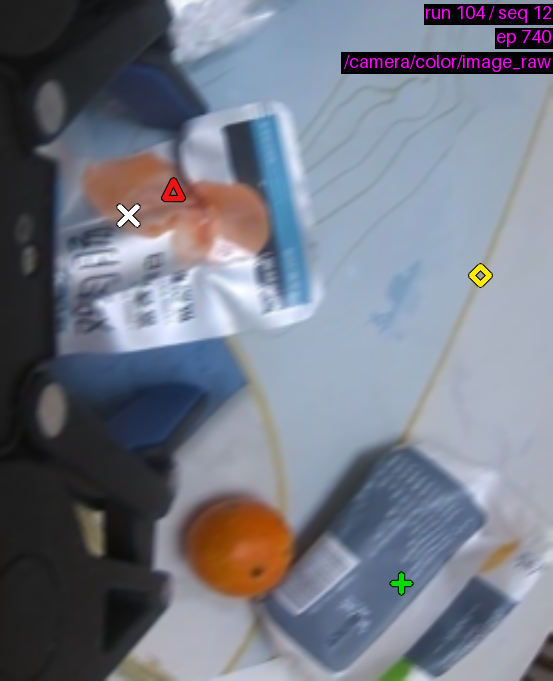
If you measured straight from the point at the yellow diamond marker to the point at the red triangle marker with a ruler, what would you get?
16.8 cm.
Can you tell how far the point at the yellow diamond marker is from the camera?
23.9 cm.
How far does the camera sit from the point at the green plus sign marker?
18.8 cm.
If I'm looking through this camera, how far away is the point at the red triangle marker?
13.1 cm.
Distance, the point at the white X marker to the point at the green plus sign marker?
16.9 cm.
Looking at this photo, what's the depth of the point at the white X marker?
13.0 cm.
